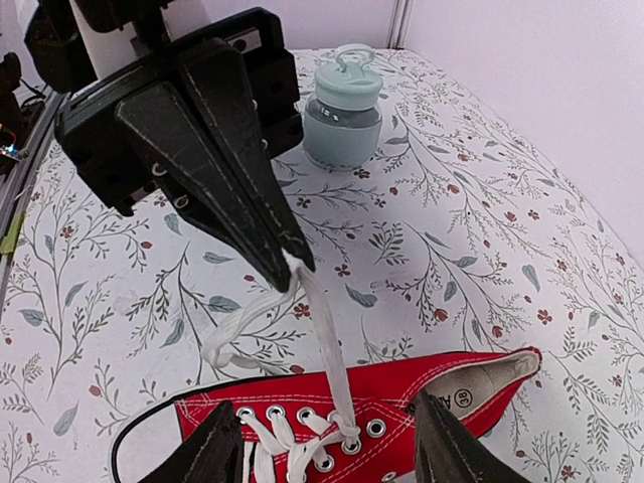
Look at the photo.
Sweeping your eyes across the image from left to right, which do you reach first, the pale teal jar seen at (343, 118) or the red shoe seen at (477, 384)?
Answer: The pale teal jar
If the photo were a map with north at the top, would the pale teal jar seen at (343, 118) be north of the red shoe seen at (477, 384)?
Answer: Yes
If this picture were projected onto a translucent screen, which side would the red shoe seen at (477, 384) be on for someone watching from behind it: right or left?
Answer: Left
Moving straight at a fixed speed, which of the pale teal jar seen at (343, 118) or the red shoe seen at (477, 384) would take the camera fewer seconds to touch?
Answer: The red shoe
